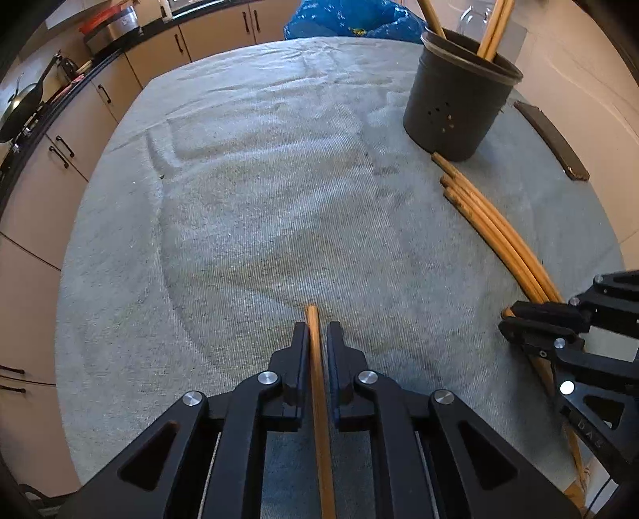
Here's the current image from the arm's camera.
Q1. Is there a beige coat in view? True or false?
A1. false

Q2. Where in the image can you see the grey cloth? Write none for anything that's not in the picture.
A2. (260, 208)

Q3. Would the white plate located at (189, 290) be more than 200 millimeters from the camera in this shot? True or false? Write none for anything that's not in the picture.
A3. none

Q4. Find any loose chopsticks. Give the pixel, then the depth in millimetres. Write none for anything that's not in the picture.
A4. (495, 236), 140 millimeters

Q5. Give a pixel on the holder, and its distance along the optical axis in millimetres. Write none for anything that's not in the picture.
A5. (459, 104), 123 millimeters

Q6. Give the pixel coordinates of a long wooden chopstick. Write none for anything that's not in the picture.
A6. (319, 399)

Q7. Which one is closer to the lens, pixel (149, 301) or pixel (412, 425), in this image?
A7. pixel (412, 425)

